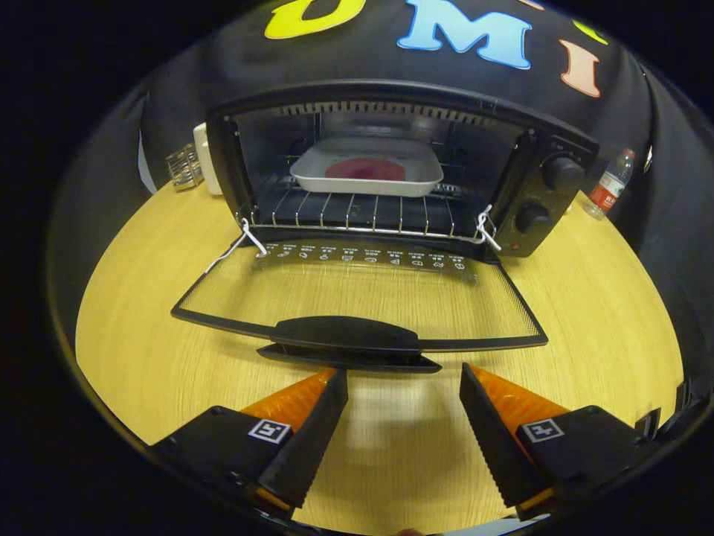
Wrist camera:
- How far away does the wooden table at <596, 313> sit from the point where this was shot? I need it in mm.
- I'd estimate 177 mm.
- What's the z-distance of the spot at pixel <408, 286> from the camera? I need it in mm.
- 227 mm or so.
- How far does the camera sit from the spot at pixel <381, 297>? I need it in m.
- It's about 0.220 m away.
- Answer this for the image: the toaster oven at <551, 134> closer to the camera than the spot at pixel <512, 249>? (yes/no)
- Yes.
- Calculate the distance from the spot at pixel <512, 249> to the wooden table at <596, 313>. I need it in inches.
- Straight line: 6.2 in.
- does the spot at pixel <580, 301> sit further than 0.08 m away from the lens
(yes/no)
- Yes.
